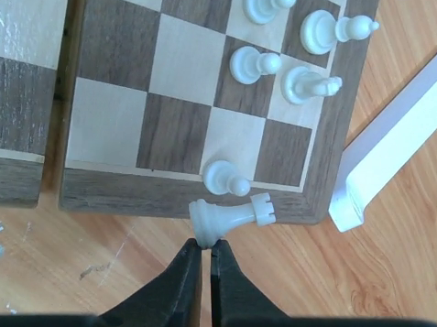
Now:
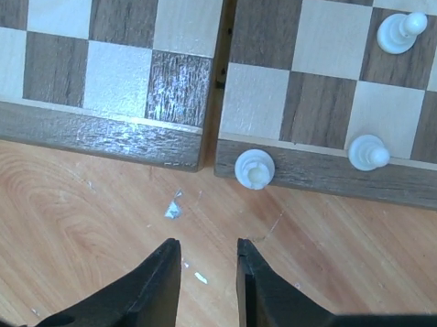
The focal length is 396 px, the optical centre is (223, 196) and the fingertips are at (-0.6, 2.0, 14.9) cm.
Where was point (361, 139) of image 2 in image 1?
[217, 165]
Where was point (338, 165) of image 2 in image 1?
[194, 190]
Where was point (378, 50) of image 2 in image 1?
[230, 79]
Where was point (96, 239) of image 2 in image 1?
out of view
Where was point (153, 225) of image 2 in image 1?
out of view
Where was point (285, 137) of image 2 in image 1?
[142, 164]
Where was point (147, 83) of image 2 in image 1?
out of view
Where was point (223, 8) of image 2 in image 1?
[68, 8]
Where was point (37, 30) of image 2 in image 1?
out of view
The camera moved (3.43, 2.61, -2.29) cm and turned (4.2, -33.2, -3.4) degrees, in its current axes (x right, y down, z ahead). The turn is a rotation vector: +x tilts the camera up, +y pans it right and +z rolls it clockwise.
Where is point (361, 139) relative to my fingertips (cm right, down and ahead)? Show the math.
Same point in image 1: (217, 165)
Lens distortion: small
With the camera's turn undone = (217, 165) rotated by (-4.2, 33.2, 3.4) degrees = (475, 199)
Parallax in x = 475 − 361 = 114 px
Pixels from centre = 475 − 223 = 252 px
Depth = (focal length × move right − pixels from centre × move ahead) ÷ parallax = (396 × 3.43 − 252 × (-2.29)) ÷ 114 = (1358.28 − (-577.08)) ÷ 114 = 1935.36 ÷ 114 = 17.0 cm
Right of the camera = (x − centre x) × depth ÷ focal length = (361 − 223) × 17.0 ÷ 396 = 5.9 cm
Down from the camera = (y − centre y) × depth ÷ focal length = (139 − 196) × 17.0 ÷ 396 = -2.4 cm
Offset = (right, down, depth) − fingertips = (5.9, -2.4, 17.0) − (-0.6, 2.0, 14.9) = (6.5, -4.4, 2.1) cm
Between the fingers? no
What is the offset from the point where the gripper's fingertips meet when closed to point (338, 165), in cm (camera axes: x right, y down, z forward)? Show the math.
Same point in image 1: (194, 190)
Lens distortion: small
With the camera's turn undone = (194, 190) rotated by (-4.2, 33.2, 3.4) degrees = (442, 227)
Parallax in x = 442 − 338 = 104 px
Pixels from centre = 442 − 223 = 219 px
Depth = (focal length × move right − pixels from centre × move ahead) ÷ parallax = (396 × 3.43 − 219 × (-2.29)) ÷ 104 = (1358.28 − (-501.51)) ÷ 104 = 1859.79 ÷ 104 = 17.9 cm
Right of the camera = (x − centre x) × depth ÷ focal length = (338 − 223) × 17.9 ÷ 396 = 5.2 cm
Down from the camera = (y − centre y) × depth ÷ focal length = (165 − 196) × 17.9 ÷ 396 = -1.4 cm
Offset = (right, down, depth) − fingertips = (5.2, -1.4, 17.9) − (-0.6, 2.0, 14.9) = (5.8, -3.4, 3.0) cm
Between the fingers? no
